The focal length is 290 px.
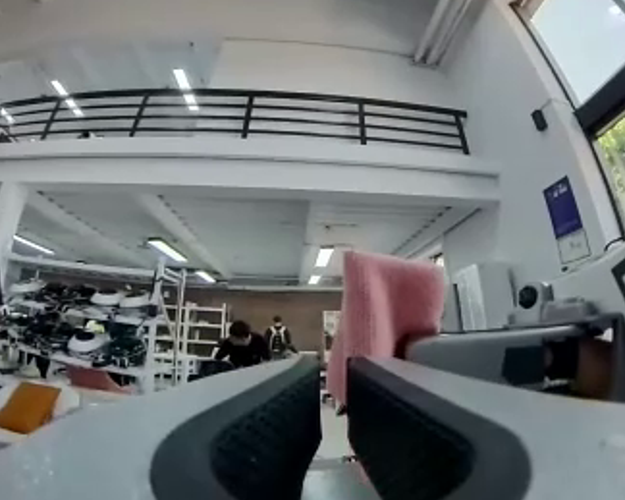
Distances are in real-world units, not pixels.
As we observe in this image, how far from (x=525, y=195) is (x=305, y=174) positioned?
2.14 meters

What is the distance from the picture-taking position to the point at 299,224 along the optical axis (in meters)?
4.26

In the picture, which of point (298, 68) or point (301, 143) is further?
point (298, 68)

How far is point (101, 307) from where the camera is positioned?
2.31 metres

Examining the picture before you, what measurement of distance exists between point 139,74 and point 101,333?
565.2cm

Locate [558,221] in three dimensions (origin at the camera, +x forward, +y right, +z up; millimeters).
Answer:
(1938, 2044, 188)

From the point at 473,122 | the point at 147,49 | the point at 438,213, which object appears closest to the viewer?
the point at 473,122

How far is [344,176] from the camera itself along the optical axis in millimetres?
2681

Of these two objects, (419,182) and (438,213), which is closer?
(419,182)

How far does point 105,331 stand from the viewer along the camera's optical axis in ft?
8.12

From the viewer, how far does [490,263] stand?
2566 mm

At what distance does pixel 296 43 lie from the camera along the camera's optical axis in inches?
139.80

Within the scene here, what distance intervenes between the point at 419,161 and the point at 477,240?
4.185ft

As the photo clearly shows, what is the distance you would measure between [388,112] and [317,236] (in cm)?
215.2

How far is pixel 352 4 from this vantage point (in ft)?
12.01

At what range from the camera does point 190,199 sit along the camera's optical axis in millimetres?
3530

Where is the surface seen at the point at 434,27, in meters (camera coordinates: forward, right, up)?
(3.050, 1.647, 3.000)
